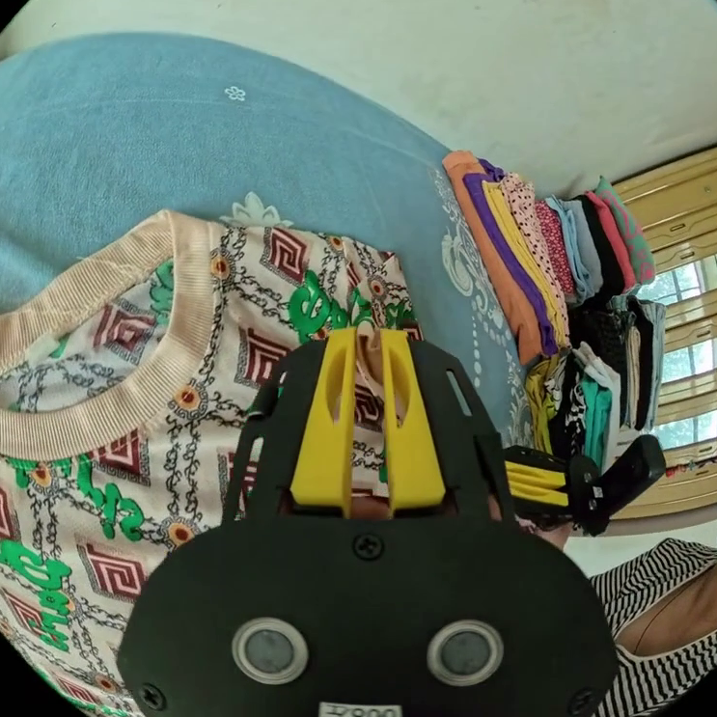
hey which is further back, the surface at x=136, y=430 or the surface at x=438, y=164
=> That would be the surface at x=438, y=164.
What's the camera's distance to the surface at x=233, y=371?
=> Looks like 159 millimetres.
what is distance of the surface at x=427, y=451 to the camera
=> About 73 millimetres from the camera.
Work out how far the surface at x=130, y=376 is from the camera's viewpoint.
=> Around 117 millimetres.
distance camera the surface at x=458, y=212
=> 475 millimetres.
200 millimetres — is the surface at x=427, y=226 closer than that to the camera? Yes or no?
=> No.
